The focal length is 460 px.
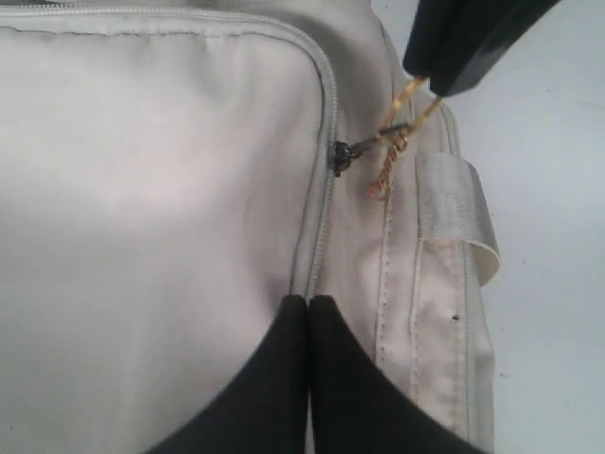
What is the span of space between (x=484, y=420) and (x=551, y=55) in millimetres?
414

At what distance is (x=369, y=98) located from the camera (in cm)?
19.7

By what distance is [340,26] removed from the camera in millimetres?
203

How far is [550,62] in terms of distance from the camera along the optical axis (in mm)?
443

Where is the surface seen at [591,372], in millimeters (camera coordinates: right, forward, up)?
(181, 294, -103)

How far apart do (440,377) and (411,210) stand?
0.058 meters

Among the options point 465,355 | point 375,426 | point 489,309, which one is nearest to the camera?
point 375,426

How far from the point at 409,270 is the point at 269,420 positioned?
0.336 ft

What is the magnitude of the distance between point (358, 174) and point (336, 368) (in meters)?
0.113

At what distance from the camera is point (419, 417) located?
0.068 metres

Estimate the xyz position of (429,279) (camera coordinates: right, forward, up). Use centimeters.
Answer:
(4.3, 15.7, -2.5)

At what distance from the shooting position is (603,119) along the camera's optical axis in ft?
1.349

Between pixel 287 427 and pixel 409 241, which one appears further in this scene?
pixel 409 241

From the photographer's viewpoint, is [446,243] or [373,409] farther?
[446,243]

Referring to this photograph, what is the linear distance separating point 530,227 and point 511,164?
0.192 ft

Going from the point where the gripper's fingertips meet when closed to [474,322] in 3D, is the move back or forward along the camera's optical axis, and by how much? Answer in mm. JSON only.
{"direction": "forward", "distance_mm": 31}

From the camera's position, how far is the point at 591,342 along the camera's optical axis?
304 millimetres

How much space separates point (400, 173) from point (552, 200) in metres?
0.240

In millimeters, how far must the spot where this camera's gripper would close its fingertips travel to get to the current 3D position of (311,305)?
15

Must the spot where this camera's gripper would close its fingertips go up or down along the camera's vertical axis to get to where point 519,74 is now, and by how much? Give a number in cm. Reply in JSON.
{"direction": "up", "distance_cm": 15.3}

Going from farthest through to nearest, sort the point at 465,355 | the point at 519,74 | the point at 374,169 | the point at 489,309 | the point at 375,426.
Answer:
the point at 519,74 → the point at 489,309 → the point at 374,169 → the point at 465,355 → the point at 375,426

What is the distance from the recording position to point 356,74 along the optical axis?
198 mm

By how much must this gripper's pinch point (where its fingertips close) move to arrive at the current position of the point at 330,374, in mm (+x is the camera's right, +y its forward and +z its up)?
(3, -40, 3)

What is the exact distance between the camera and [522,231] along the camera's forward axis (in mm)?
345

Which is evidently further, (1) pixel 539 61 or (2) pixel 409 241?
(1) pixel 539 61

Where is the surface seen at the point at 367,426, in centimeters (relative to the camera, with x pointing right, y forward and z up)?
(0.9, 6.5, -3.0)

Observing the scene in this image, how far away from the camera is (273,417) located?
0.067m
